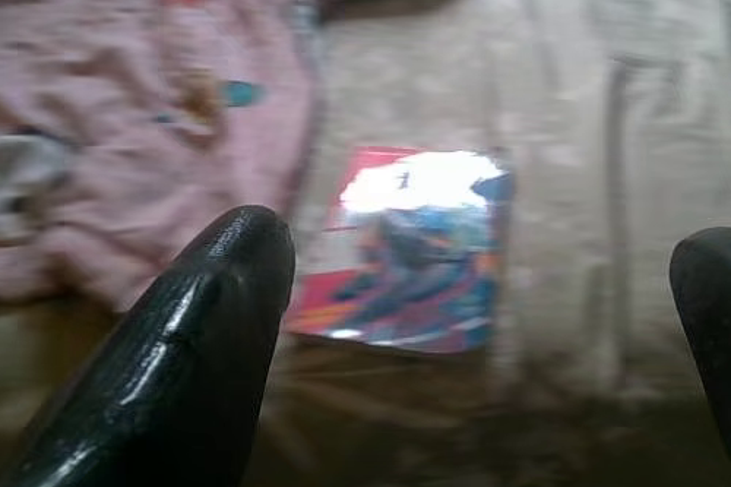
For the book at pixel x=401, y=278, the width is 0.15 m.
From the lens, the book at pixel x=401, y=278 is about 0.45 m away.
